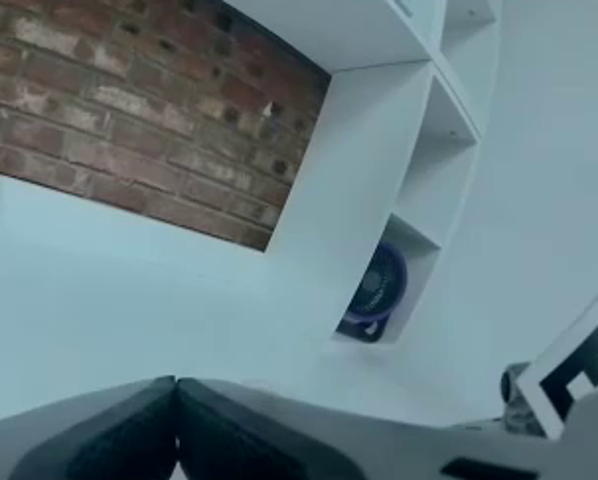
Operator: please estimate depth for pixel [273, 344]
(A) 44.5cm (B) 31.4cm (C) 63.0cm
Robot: (A) 44.5cm
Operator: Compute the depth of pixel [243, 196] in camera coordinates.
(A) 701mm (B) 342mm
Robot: (A) 701mm
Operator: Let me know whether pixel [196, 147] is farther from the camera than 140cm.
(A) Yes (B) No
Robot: (B) No
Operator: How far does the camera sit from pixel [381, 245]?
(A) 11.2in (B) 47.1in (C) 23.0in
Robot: (C) 23.0in
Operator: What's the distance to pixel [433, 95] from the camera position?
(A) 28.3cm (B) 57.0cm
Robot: (B) 57.0cm
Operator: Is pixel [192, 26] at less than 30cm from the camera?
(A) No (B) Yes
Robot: (A) No
